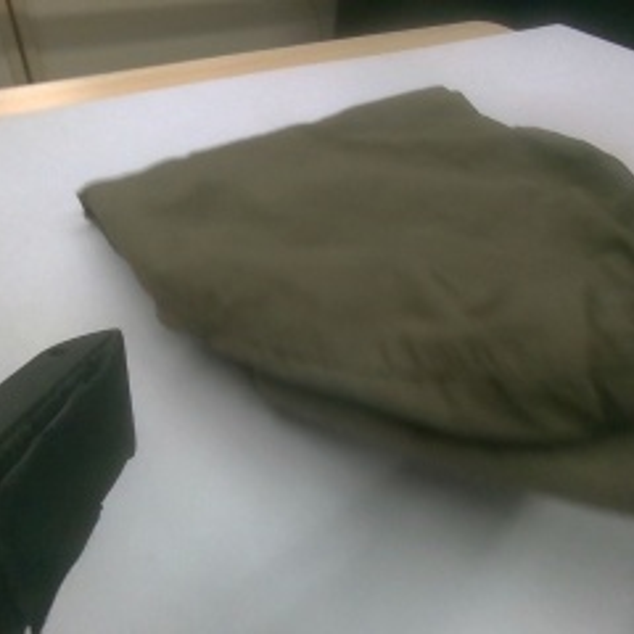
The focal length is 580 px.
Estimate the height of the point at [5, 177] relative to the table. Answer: 0.0 in
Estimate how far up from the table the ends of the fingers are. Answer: 3.2 in
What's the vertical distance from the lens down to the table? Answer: 6.4 in
